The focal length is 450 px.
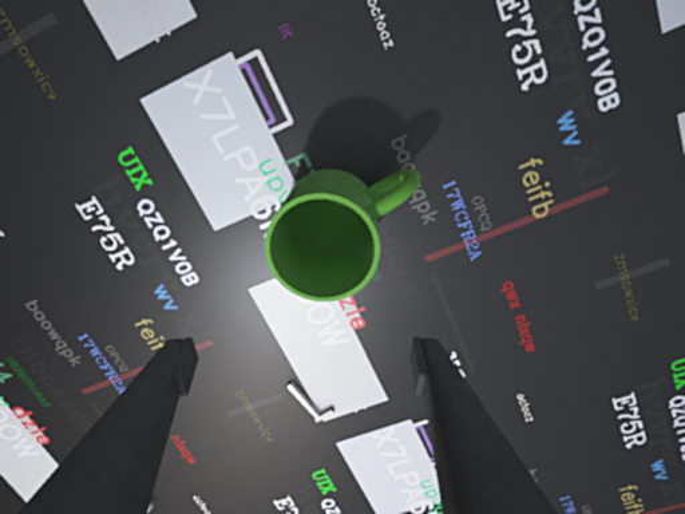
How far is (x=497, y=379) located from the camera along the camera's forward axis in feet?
1.265

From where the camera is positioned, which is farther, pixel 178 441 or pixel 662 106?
pixel 178 441

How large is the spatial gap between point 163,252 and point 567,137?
31.2 centimetres

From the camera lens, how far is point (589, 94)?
30.0 centimetres

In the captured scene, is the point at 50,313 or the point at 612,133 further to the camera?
the point at 50,313

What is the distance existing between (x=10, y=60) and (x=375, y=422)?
1.305ft

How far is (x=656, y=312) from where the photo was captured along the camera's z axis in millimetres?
356

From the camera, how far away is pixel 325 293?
0.284m

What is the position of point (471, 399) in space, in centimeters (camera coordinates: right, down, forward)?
(3.4, 3.7, 11.7)

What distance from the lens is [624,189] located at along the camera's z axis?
1.057ft

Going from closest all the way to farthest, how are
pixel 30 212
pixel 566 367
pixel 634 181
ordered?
1. pixel 634 181
2. pixel 30 212
3. pixel 566 367

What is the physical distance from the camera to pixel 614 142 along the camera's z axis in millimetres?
311

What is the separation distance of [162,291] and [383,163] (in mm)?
206

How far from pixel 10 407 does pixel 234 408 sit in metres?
0.214

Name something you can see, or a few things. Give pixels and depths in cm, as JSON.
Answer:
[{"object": "mug", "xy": [332, 232], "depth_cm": 33.9}, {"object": "hex key", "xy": [309, 404], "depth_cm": 39.8}]

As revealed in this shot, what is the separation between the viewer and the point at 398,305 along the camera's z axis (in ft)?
1.195

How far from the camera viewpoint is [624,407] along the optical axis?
1.280ft

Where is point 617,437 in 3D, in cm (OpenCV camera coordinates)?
(24.6, 16.1, 40.2)
